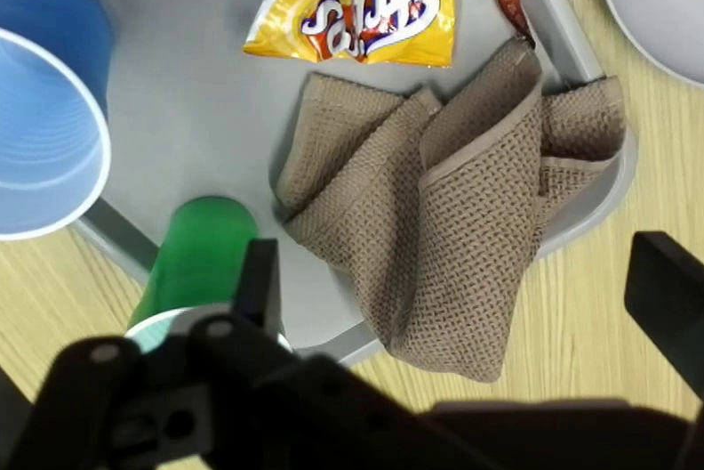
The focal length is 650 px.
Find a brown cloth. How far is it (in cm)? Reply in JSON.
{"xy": [422, 189], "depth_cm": 35.3}
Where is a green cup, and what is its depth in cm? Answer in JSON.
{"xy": [194, 278], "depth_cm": 32.0}
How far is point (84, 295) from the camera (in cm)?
43.7
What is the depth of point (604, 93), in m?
0.37
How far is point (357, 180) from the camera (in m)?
0.38
